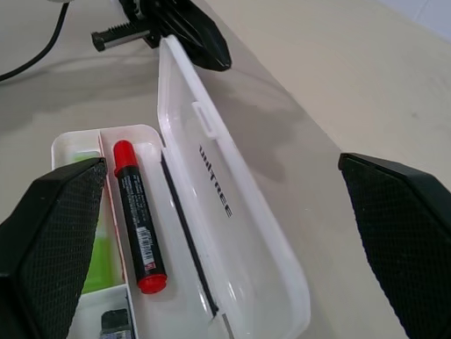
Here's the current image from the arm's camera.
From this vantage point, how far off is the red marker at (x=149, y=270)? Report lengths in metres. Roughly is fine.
0.22 metres

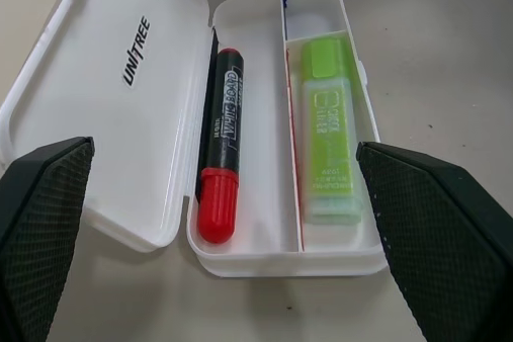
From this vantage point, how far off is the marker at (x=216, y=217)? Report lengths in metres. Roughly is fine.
0.17 metres

